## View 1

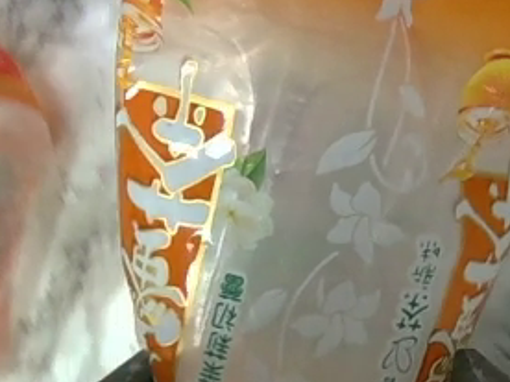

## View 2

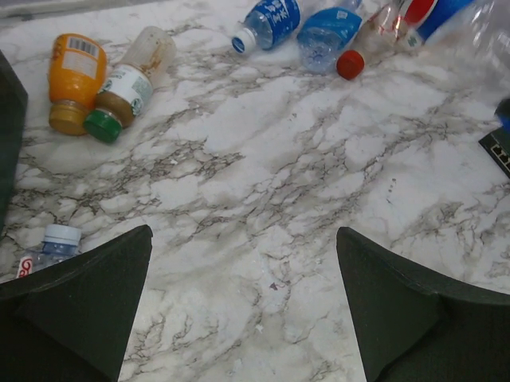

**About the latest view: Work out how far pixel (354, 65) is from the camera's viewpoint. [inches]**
Maybe 18.5 in.

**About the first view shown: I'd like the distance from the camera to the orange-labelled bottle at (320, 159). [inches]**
Roughly 4.4 in.

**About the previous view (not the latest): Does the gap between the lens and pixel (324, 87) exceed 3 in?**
Yes.

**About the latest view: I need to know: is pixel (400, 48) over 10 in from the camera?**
Yes.

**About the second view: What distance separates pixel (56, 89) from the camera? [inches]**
Somewhere near 14.3 in.

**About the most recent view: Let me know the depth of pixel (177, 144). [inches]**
About 16.0 in from the camera.

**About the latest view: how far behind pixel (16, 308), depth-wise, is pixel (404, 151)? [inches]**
Depth difference is 15.2 in.

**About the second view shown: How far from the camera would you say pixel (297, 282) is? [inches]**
14.0 in from the camera.

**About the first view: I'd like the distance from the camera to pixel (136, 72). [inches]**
It's about 4.6 in away.

